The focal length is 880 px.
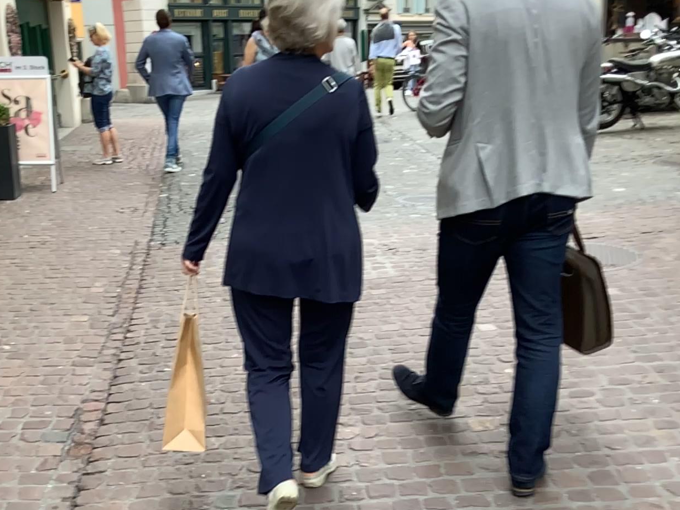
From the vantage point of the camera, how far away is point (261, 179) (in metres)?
2.45

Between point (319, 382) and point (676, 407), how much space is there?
56.3 inches

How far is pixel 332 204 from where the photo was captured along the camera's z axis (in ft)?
8.00

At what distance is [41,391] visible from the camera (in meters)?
3.75

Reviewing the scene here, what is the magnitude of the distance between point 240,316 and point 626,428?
1482 millimetres

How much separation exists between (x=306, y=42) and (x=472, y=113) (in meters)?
0.52

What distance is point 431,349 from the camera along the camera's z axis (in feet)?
10.2

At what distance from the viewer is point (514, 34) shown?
8.20 ft

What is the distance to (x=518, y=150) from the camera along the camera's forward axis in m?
2.57

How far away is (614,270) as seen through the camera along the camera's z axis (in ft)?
16.6

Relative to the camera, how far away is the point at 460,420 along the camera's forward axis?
3257mm

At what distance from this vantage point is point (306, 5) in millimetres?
2313

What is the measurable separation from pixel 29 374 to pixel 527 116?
8.42ft

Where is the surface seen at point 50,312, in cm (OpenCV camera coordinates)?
(-162, 32, 480)

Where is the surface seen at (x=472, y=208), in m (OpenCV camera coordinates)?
(0.39, -0.13, 2.64)

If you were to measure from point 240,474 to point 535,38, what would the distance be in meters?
1.69

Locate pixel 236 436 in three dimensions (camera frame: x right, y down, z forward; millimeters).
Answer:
(-398, 701, 3351)
